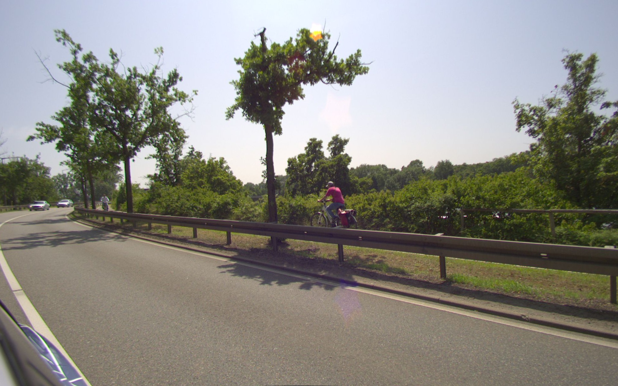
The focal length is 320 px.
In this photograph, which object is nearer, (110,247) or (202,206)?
(110,247)

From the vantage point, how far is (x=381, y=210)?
1009cm

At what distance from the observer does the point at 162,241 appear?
411 inches

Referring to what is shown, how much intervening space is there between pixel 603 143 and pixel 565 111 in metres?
1.41

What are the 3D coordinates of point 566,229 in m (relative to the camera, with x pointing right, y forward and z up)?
(5.75, 7.06, -0.80)

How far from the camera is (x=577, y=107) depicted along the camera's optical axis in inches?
342

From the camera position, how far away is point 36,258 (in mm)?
8182

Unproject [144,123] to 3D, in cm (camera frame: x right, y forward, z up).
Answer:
(-868, 1739, 362)

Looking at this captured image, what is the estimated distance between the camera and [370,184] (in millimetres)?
19237

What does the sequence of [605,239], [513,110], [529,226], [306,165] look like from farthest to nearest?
[306,165]
[513,110]
[529,226]
[605,239]

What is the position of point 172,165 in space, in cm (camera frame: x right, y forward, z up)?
(-1189, 2895, 235)

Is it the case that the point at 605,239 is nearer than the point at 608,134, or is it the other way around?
the point at 605,239

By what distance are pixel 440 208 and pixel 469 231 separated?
2.91 feet

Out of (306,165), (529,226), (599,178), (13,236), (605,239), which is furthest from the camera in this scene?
(306,165)

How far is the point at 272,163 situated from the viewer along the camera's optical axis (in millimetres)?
8730

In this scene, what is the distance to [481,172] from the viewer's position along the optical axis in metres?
8.91

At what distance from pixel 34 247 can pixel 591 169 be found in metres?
16.3

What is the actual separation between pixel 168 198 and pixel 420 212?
70.9 ft

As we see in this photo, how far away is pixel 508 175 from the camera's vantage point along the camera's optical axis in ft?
28.1

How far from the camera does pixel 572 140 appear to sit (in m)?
8.55

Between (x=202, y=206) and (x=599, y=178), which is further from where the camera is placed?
(x=202, y=206)

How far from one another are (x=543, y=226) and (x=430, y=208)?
2.54 m

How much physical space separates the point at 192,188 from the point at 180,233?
11901mm
